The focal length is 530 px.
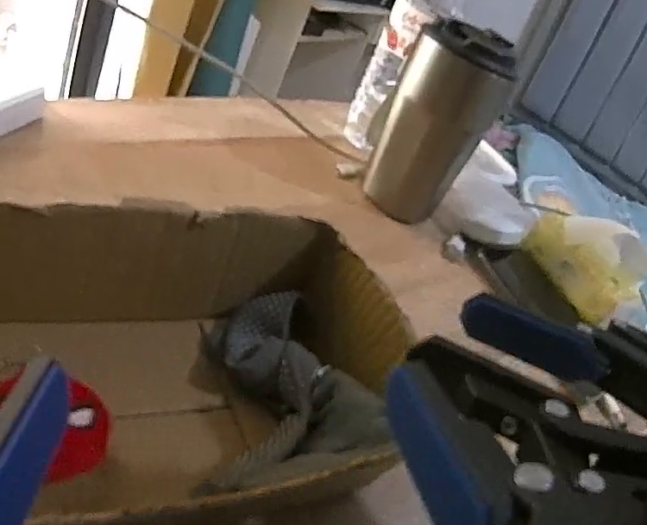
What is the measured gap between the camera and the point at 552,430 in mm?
123

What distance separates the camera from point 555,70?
6.368ft

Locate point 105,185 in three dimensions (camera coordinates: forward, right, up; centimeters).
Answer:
(33.6, -14.7, 5.2)

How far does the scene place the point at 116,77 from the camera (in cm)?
124.3

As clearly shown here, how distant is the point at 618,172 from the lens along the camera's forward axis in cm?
208.6

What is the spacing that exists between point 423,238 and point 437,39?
16.7cm

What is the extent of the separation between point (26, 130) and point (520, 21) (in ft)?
6.847

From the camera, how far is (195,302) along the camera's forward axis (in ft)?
0.881

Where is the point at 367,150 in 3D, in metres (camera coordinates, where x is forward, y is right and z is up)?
(0.521, 0.046, 0.111)

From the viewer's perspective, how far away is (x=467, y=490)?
8.0 cm

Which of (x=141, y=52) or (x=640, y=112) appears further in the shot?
(x=640, y=112)

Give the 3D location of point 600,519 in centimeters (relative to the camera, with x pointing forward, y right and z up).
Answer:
(8.4, 5.6, -4.9)

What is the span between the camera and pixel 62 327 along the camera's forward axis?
233 millimetres

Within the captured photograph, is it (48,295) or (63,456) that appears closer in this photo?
(63,456)

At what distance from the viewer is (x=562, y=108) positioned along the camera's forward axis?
2014mm

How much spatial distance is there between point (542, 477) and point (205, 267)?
7.98 inches

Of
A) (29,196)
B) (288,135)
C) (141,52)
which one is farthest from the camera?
(141,52)

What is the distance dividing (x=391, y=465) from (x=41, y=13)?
5.034 feet

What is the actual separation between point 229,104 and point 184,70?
0.613 metres

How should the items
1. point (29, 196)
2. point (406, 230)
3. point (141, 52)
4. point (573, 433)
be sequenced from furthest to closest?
point (141, 52), point (406, 230), point (29, 196), point (573, 433)

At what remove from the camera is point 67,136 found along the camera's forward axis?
362mm

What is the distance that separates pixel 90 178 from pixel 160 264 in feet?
0.453

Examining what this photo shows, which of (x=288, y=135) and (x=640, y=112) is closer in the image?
(x=288, y=135)
